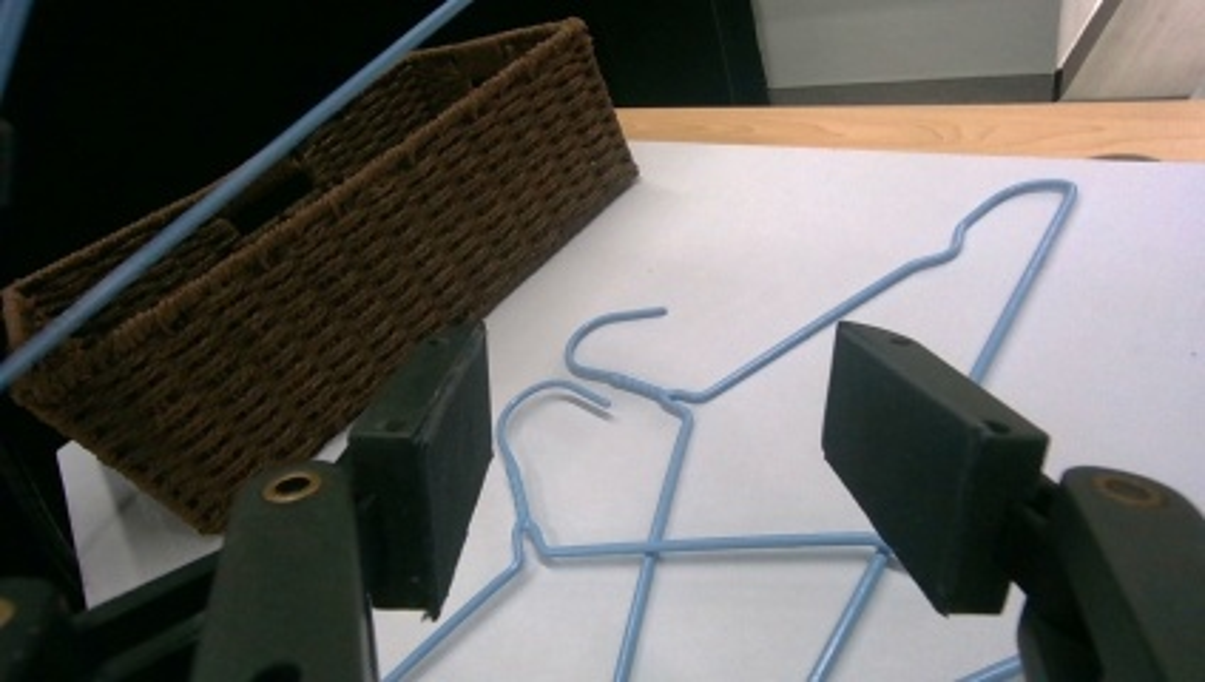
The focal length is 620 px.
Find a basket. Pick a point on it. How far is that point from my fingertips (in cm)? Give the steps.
Where the fingertips would meet: pixel (650, 376), depth: about 11.2 cm
Basket: pixel (328, 268), depth: about 34.2 cm
Forward = object depth - fingertip depth = 34.2 - 11.2 = 23.0 cm
Right of the fingertips: about -16.0 cm
Down from the fingertips: about -4.6 cm
Straight-line distance = sqrt(forward^2 + right^2 + down^2) = sqrt(23.0^2 + (-16.0)^2 + (-4.6)^2) = 28.4 cm
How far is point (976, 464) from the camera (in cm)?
6.9
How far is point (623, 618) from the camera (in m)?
0.228
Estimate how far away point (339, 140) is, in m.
0.564
